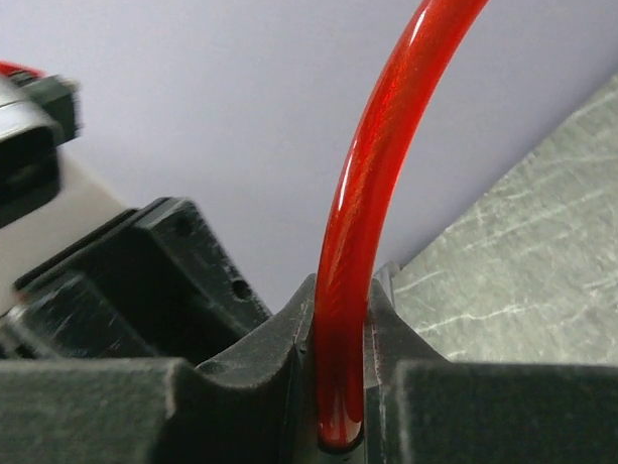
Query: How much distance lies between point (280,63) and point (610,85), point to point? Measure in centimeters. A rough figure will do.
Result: About 38 centimeters.
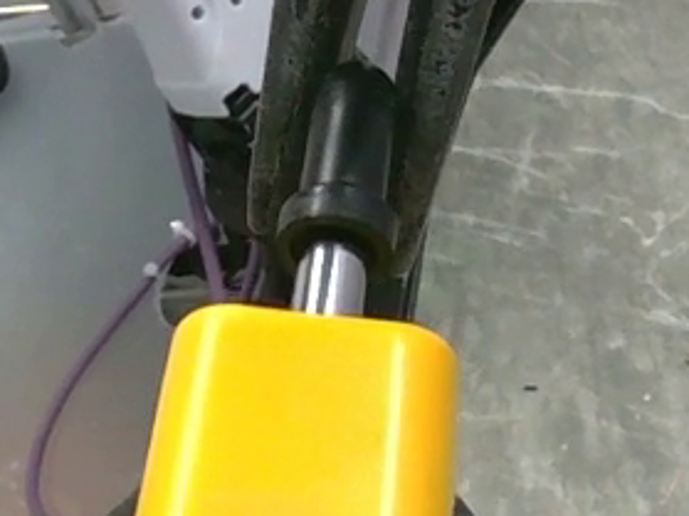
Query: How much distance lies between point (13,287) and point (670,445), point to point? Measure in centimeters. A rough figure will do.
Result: About 41 centimeters.
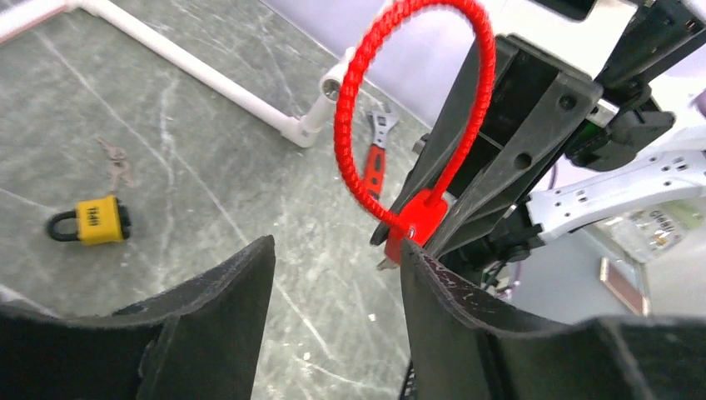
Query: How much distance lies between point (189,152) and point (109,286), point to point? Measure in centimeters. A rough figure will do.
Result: About 19 centimeters.
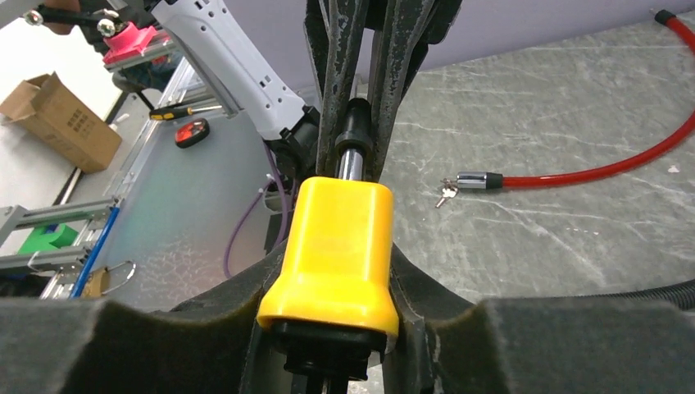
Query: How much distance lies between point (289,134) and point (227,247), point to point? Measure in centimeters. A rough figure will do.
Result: About 24 centimeters.
